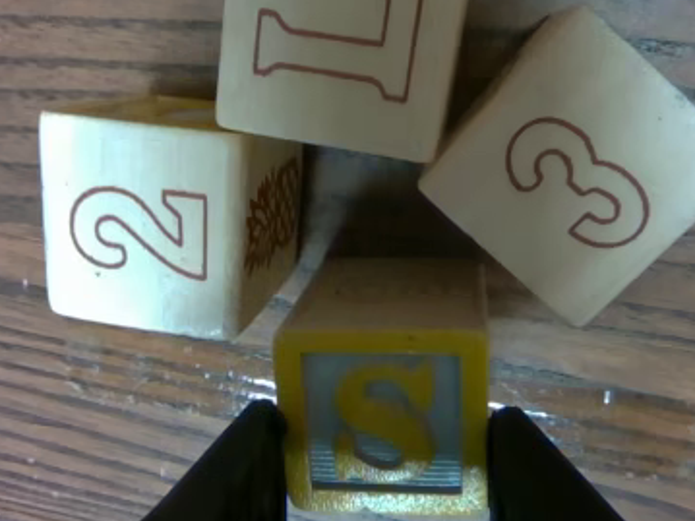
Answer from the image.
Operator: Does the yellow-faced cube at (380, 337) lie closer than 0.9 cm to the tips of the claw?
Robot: No
